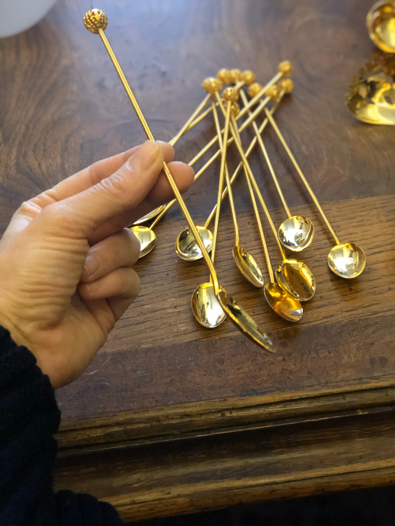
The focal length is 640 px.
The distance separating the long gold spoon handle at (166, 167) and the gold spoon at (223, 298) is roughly 8 cm.
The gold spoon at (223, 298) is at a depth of 33 cm.
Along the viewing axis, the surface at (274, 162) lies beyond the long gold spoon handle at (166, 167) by 10 cm.
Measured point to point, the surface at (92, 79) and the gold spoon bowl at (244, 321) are 28 cm apart.
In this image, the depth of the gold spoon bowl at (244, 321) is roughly 32 cm.
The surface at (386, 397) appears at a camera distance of 34 cm.
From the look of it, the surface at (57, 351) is 33 cm from the camera.
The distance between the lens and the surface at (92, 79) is 51 cm.
